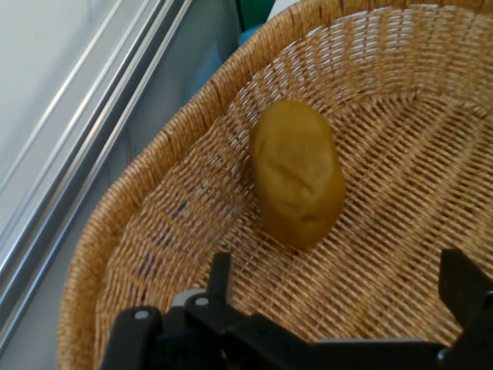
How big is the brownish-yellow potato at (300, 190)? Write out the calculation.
Actual size: about 8.8 cm
Edge pixels: (280, 101), (313, 243)
Size in the image = sqrt((313 - 280)^2 + (243 - 101)^2) = 146 px
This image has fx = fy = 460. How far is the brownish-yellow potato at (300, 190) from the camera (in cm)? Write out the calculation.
Distance from the camera = focal length * actual size / size in the image = 460 * 8.8 / 146 = 27.7 cm
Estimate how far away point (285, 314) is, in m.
0.281
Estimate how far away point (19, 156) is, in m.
0.425
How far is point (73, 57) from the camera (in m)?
0.501
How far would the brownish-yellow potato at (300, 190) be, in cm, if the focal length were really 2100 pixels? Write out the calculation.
Distance from the camera = focal length * actual size / size in the image = 2100 * 8.8 / 146 = 126.6 cm
